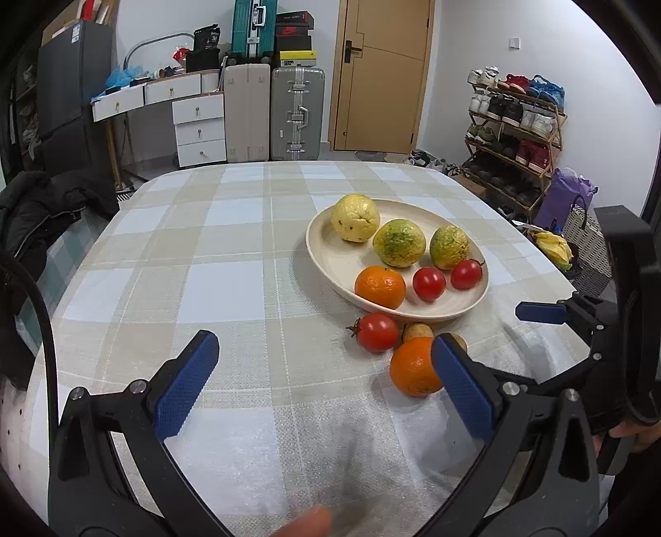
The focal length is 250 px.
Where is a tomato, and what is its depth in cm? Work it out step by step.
Pixel: (377, 332)
Endpoints: (355, 335), (399, 330)
Apparent size = √((399 - 355)² + (335 - 330)²) = 44 px
Actual size ≈ 3.1 cm
Distance from the camera = focal length · actual size / apparent size = 250 · 3.1 / 44 = 17.6 cm
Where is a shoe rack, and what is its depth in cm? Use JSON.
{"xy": [512, 136], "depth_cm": 113.5}
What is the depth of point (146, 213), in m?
0.316
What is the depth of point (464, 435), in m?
0.124
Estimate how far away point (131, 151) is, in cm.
155.0
